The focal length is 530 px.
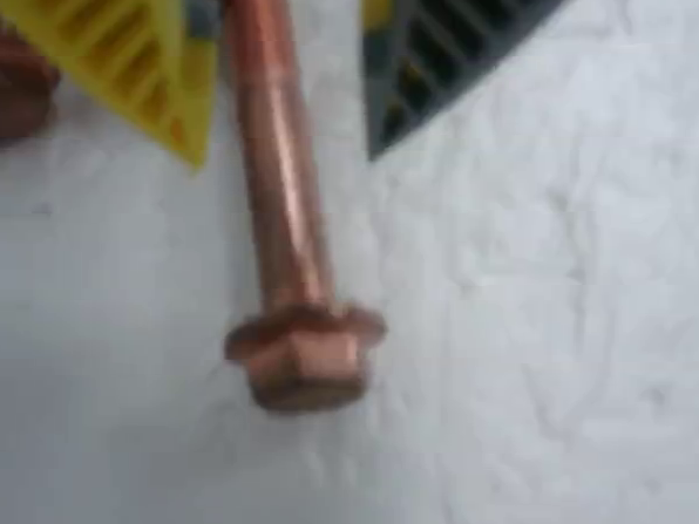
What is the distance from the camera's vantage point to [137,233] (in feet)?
0.488

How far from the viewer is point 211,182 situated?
0.145 meters

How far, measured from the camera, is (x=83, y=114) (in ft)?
0.462

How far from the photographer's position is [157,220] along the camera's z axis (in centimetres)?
14.8

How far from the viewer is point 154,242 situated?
5.87 inches

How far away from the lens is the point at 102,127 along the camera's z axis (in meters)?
0.142

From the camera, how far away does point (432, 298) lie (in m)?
0.151

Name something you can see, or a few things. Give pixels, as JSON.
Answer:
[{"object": "bolt", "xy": [286, 251]}]
